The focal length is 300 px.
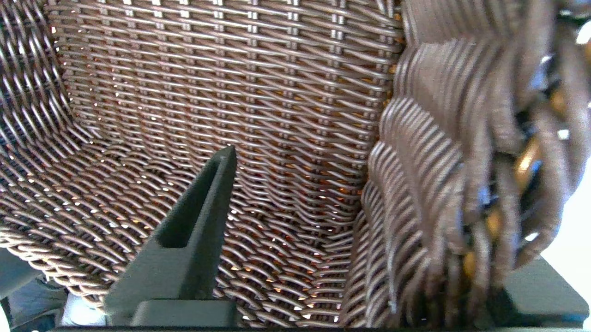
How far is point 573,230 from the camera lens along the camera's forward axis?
0.218 m
